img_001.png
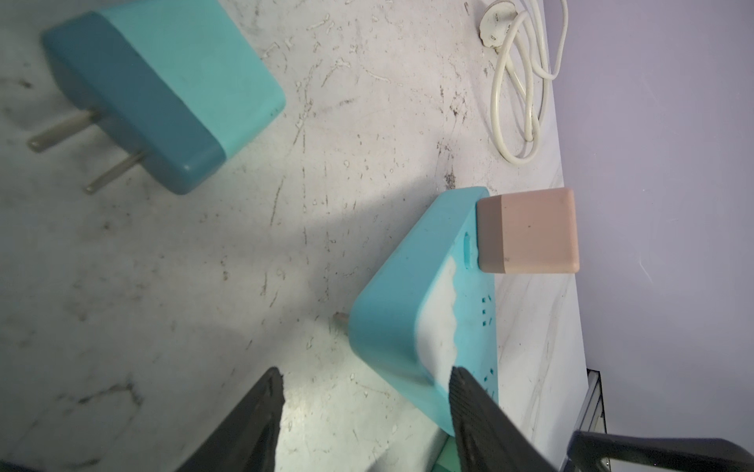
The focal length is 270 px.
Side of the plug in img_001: left.
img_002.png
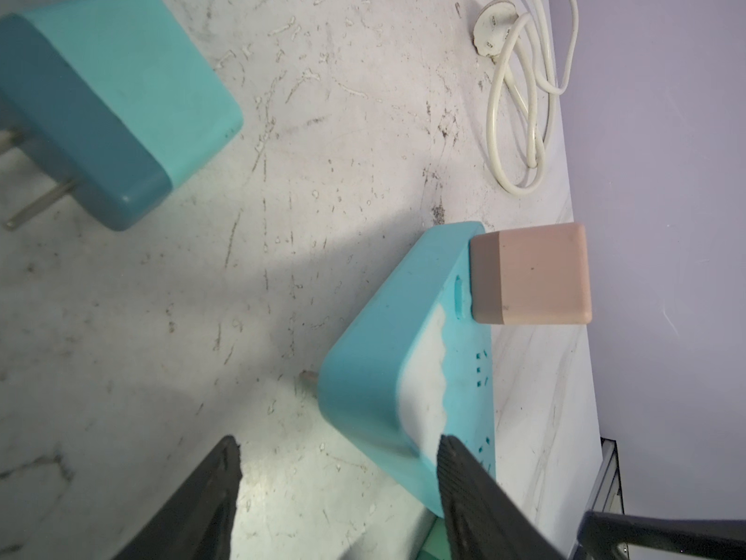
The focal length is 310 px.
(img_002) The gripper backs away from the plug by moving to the right.
